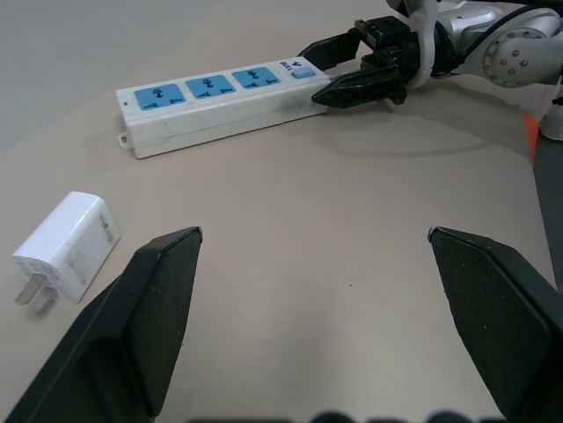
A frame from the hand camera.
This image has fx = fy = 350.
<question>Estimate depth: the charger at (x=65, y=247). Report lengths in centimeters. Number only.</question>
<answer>16.3</answer>
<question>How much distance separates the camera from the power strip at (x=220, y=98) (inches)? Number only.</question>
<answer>10.6</answer>
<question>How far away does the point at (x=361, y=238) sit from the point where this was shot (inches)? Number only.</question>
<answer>8.7</answer>
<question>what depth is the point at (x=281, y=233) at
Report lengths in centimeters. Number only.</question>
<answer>22.0</answer>
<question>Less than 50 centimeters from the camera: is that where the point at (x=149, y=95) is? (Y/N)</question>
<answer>Y.</answer>
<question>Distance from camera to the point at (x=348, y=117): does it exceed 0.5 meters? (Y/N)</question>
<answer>N.</answer>
